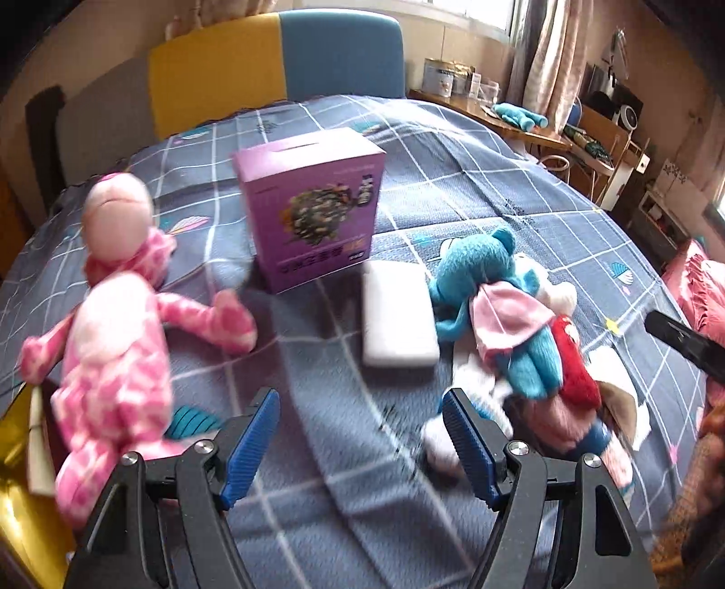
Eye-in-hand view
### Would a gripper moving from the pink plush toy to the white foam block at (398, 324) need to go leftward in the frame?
no

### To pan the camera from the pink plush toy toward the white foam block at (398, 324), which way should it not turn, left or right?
left

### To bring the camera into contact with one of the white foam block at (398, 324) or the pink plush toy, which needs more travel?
the white foam block

